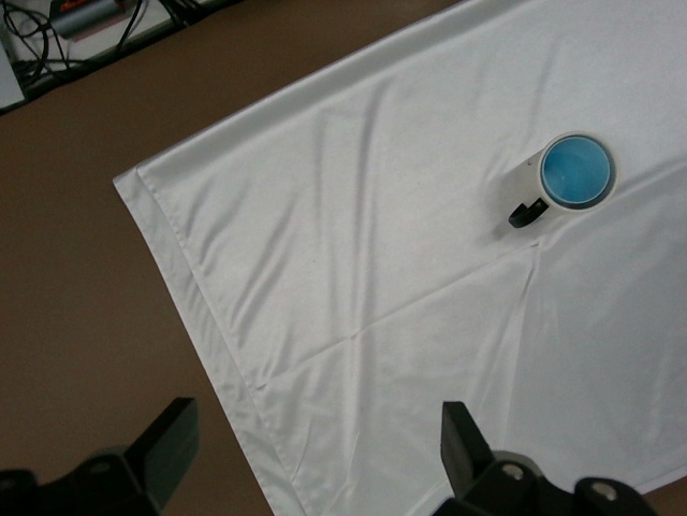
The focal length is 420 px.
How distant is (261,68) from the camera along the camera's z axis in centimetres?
57.4

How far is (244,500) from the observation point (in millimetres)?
573

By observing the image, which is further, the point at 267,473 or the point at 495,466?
the point at 267,473

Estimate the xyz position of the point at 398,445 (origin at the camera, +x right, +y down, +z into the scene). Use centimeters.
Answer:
(7.1, 24.9, 56.5)

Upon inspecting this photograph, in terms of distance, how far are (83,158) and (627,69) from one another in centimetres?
76.0

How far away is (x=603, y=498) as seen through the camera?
92 millimetres

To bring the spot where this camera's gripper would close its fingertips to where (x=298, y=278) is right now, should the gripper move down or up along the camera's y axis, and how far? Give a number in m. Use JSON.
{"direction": "up", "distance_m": 0.040}

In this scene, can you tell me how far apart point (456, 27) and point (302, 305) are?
0.430 meters

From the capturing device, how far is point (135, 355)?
58.0 cm

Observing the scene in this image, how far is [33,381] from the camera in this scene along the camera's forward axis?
0.585 metres

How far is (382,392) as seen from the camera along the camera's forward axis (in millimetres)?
566

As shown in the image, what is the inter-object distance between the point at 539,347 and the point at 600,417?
0.408 feet

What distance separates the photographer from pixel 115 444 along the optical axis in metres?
0.580

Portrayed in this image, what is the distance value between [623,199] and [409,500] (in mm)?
499

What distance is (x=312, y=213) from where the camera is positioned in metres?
0.570

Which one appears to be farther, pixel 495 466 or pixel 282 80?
pixel 282 80

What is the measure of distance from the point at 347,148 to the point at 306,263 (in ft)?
0.547

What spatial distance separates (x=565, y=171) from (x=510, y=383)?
0.282m

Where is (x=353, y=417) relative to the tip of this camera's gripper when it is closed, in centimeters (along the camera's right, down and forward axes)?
(2.0, 14.9, 40.3)

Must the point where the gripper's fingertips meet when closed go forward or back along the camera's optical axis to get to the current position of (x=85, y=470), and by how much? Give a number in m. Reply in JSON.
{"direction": "back", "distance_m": 0.061}

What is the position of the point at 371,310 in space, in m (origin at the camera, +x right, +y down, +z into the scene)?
(0.034, 0.064, 0.567)

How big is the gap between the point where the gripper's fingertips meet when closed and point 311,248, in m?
0.416

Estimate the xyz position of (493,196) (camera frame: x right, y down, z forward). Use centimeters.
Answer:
(19.8, -9.0, 56.1)

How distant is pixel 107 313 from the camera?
0.582 meters
